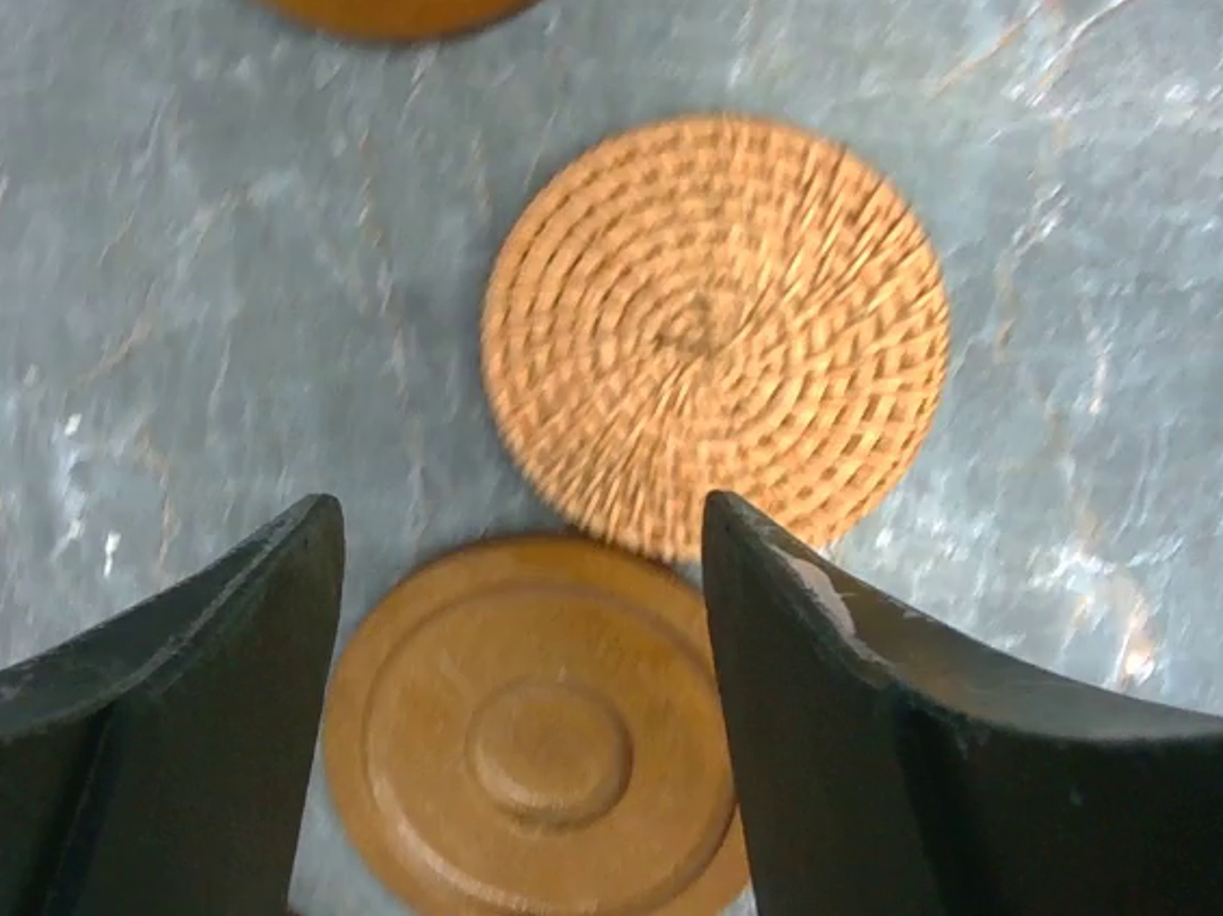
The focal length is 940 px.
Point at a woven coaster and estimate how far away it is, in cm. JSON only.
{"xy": [715, 308], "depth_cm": 20.0}
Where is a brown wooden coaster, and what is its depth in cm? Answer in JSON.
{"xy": [524, 726], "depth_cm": 22.2}
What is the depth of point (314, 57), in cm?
20.7
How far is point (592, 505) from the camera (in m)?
0.21
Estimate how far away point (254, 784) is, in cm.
10.0
